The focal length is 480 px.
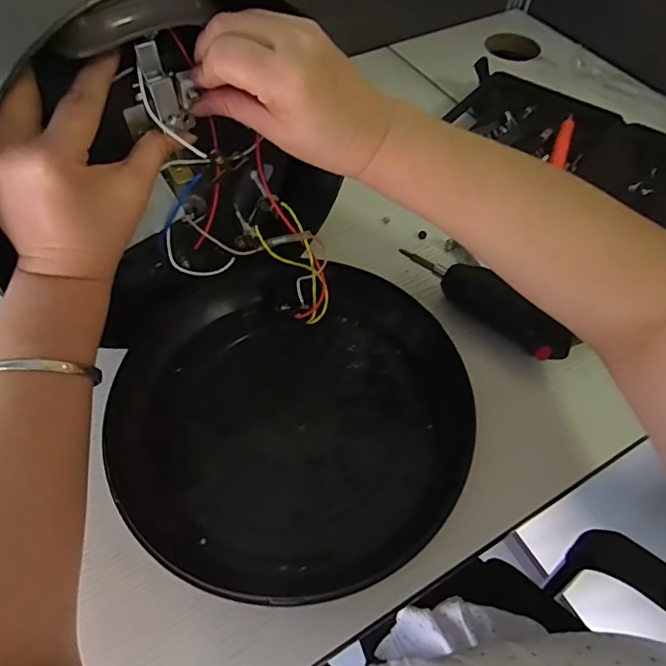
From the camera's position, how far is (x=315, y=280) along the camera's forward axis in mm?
391

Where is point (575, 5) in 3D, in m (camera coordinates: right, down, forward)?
(0.366, -0.493, 0.731)

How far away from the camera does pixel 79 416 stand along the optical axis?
0.878 feet

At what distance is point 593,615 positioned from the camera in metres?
0.869

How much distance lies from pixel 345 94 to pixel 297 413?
0.228 m

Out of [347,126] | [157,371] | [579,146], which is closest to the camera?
[347,126]

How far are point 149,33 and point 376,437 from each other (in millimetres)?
285

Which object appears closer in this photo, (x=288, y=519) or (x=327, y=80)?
(x=327, y=80)

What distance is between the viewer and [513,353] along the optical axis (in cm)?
41.6

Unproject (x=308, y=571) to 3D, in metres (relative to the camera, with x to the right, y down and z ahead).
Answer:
(-0.016, 0.154, 0.314)

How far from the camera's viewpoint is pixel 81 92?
0.244m

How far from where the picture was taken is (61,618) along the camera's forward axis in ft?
0.763

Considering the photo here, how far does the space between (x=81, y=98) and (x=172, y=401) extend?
0.222 m

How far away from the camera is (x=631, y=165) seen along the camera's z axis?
0.539 meters

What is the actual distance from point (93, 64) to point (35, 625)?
10.67 inches

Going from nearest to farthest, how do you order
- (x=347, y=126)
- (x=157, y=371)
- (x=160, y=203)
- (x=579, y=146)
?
(x=347, y=126) → (x=160, y=203) → (x=157, y=371) → (x=579, y=146)

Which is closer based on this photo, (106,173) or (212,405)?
(106,173)

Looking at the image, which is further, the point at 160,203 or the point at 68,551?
the point at 160,203

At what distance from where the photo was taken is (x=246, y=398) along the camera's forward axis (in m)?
0.390

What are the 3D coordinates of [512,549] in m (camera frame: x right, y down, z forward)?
(0.372, 0.449, 1.007)

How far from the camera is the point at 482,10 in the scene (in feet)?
2.572

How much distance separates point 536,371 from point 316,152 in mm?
260

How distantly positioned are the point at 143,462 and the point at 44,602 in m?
0.127
